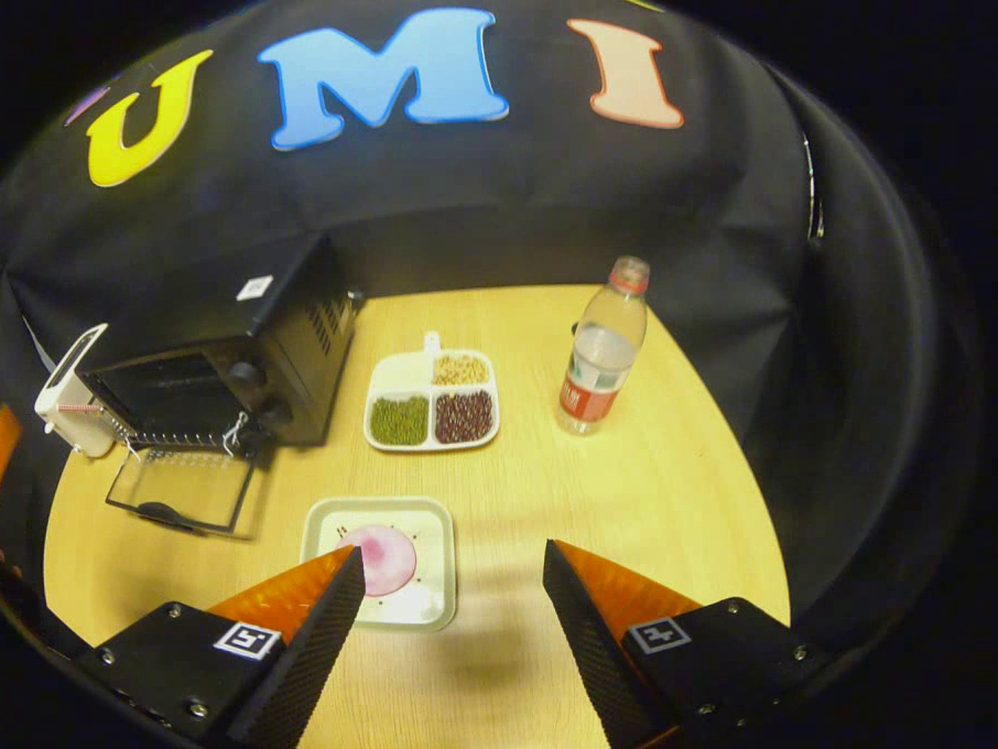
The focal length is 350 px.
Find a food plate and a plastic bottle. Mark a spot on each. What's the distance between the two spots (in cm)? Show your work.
Food plate: at (404, 372), depth ≈ 45.3 cm
Plastic bottle: at (609, 332), depth ≈ 26.7 cm
Offset in the image plane ≈ 19.3 cm
Depth offset = 45.3 − 26.7 = 18.6 cm
Total distance = √(offset in the image plane² + depth offset²) = √(19.3² + 18.6²) = 26.8 cm
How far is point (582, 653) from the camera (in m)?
0.08
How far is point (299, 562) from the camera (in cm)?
30.1
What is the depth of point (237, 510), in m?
0.30
